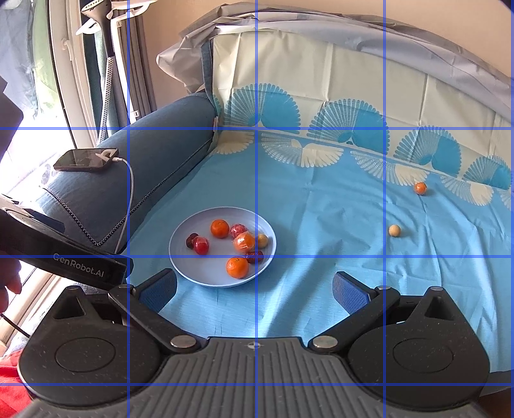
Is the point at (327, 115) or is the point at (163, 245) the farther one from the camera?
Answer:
the point at (327, 115)
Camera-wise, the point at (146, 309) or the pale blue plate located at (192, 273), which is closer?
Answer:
the point at (146, 309)
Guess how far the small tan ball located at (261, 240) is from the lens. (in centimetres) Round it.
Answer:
approximately 44 centimetres
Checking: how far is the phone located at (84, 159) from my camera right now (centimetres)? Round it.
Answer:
approximately 41 centimetres
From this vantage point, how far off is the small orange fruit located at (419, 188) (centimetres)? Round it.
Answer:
approximately 55 centimetres
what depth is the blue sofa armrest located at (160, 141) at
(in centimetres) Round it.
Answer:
approximately 56 centimetres
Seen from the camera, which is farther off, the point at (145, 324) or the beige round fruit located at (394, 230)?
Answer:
the beige round fruit located at (394, 230)
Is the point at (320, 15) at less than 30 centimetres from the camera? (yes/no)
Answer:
no
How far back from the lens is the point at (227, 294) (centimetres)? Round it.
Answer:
approximately 38 centimetres
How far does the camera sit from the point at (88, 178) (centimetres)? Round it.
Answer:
approximately 39 centimetres
